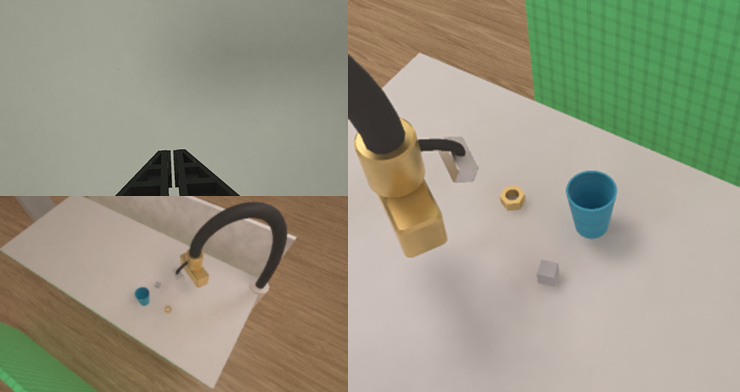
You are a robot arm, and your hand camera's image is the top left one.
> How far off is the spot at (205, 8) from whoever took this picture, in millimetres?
The spot at (205, 8) sits about 166 millimetres away.
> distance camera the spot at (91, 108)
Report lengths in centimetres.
Roughly 20 centimetres from the viewpoint.
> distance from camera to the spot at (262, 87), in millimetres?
191 millimetres, roughly.
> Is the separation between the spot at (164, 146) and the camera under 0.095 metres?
nope
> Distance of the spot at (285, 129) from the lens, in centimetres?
Around 21 centimetres.
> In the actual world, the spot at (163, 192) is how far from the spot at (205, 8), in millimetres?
Around 127 millimetres, point to point.
